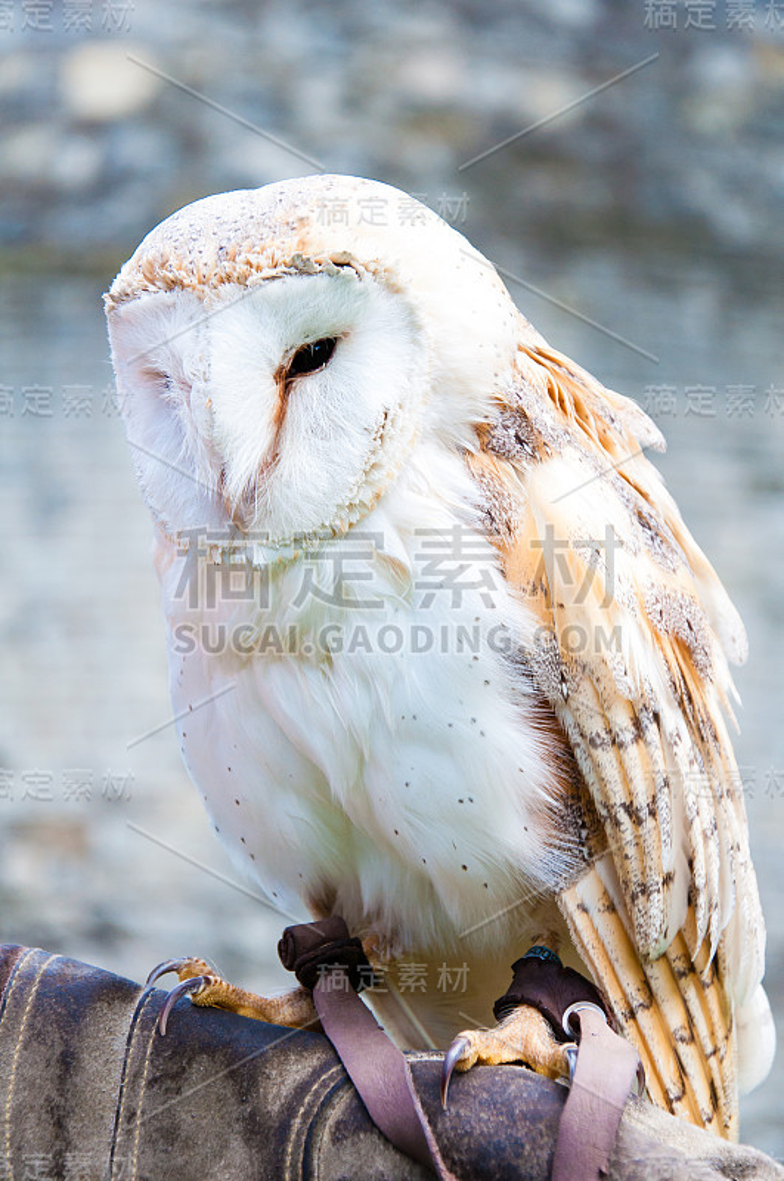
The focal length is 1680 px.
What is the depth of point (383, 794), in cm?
50.3
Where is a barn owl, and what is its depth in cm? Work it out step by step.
Pixel: (439, 634)
Edge pixels: (225, 198), (727, 1135)
Apparent size = sqrt((727 - 225)^2 + (1135 - 198)^2) = 1063 px
Physical size ≈ 31.8 cm
Depth = focal length * physical size / apparent size = 1680 * 31.8 / 1063 = 50.3 cm
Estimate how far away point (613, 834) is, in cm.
50.9
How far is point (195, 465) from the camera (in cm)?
48.8
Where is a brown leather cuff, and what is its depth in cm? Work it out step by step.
Pixel: (547, 989)
Edge pixels: (511, 983), (606, 1006)
Apparent size = sqrt((606 - 511)^2 + (1006 - 983)^2) = 98 px
Physical size ≈ 3.0 cm
Depth = focal length * physical size / apparent size = 1680 * 3.0 / 98 = 51.4 cm
